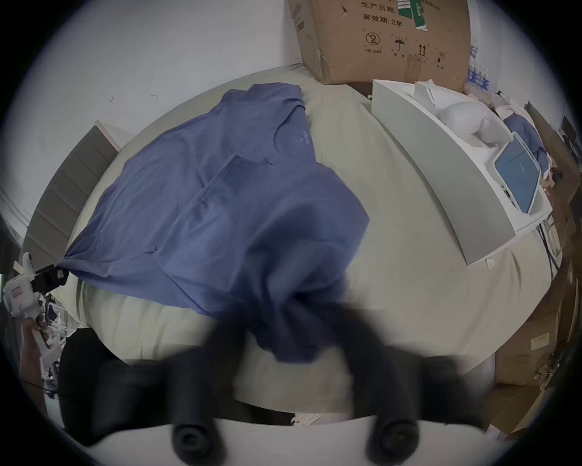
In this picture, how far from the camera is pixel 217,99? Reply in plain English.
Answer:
The distance between the camera and pixel 217,99 comes out to 0.456 meters.
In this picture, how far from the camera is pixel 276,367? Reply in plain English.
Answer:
The distance between the camera and pixel 276,367 comes out to 0.099 meters.
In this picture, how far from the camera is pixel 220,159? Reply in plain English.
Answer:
The distance between the camera and pixel 220,159 comes out to 0.208 meters.
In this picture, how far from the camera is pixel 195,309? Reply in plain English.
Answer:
The distance between the camera and pixel 195,309 comes out to 0.114 meters.
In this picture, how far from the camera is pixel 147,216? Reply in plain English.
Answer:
The distance between the camera and pixel 147,216 comes out to 0.189 meters.
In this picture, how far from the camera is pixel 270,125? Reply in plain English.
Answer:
The distance between the camera and pixel 270,125 comes out to 0.229 meters.
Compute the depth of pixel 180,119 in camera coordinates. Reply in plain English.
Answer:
The camera is separated from pixel 180,119 by 0.451 meters.
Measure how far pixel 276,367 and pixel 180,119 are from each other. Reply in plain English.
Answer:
The vector from pixel 276,367 to pixel 180,119 has a length of 0.730 meters.
